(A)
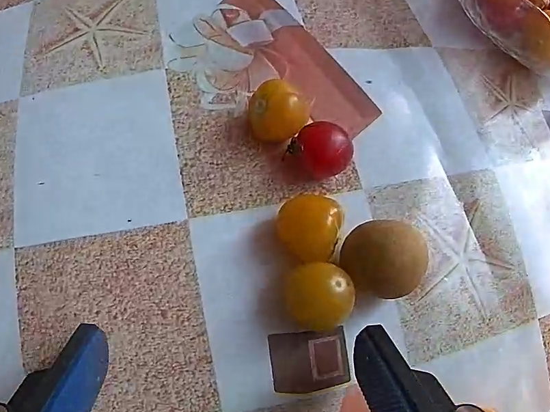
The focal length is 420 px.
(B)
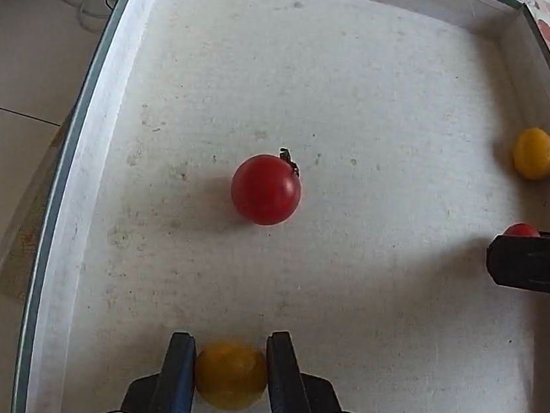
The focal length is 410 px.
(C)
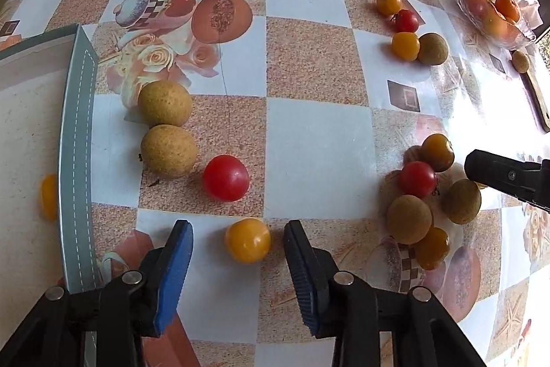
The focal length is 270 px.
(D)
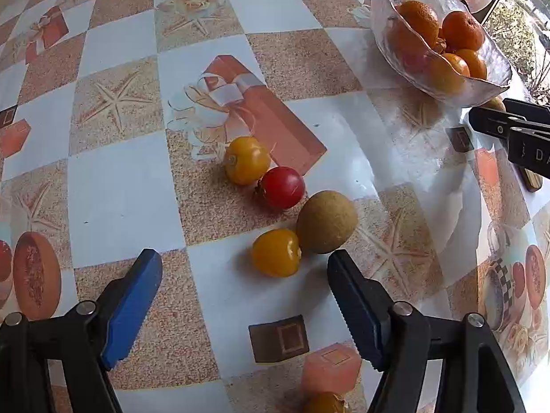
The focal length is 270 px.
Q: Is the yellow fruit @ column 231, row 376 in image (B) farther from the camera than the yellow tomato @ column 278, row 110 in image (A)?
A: no
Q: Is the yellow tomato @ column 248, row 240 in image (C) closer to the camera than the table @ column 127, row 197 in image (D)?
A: yes
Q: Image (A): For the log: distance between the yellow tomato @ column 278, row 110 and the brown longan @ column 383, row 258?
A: 59 mm
